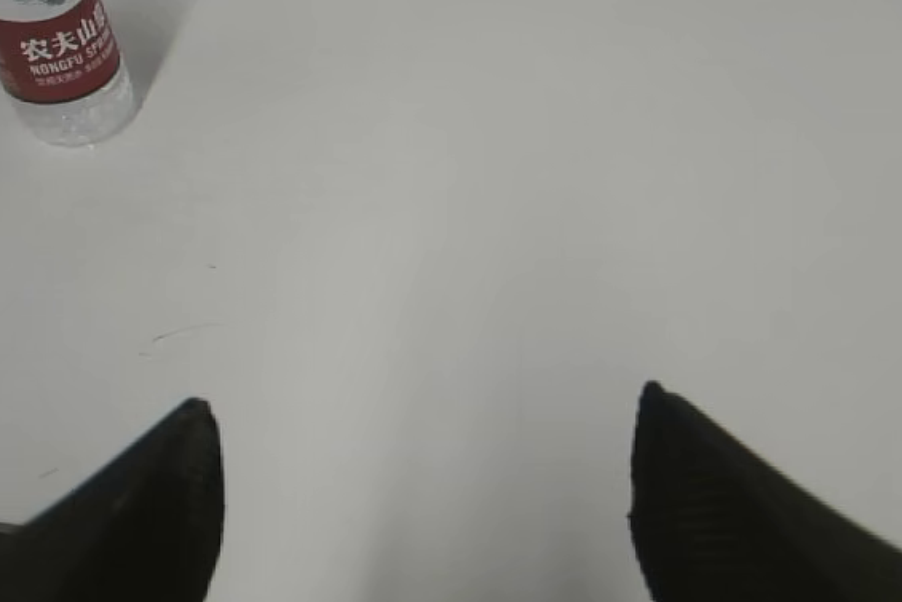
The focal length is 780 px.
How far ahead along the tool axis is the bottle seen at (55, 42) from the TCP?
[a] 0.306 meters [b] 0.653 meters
[a]
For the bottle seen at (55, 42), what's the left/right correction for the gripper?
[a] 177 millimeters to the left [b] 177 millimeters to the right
[a]
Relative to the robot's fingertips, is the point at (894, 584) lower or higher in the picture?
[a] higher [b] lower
[b]
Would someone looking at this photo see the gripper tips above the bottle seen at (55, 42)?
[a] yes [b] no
[b]
